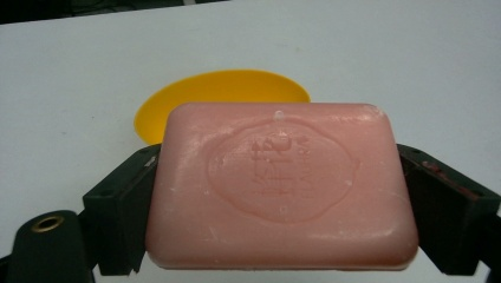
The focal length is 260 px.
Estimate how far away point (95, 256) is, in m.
0.065
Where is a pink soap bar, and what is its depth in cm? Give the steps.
Pixel: (280, 197)
Edges: (155, 186), (405, 186)
Apparent size = 405 − 155 = 250 px
Actual size ≈ 7.3 cm
Depth = focal length × actual size / apparent size = 260 × 7.3 / 250 = 7.6 cm
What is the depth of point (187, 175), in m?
0.074
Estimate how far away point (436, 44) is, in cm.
35.1
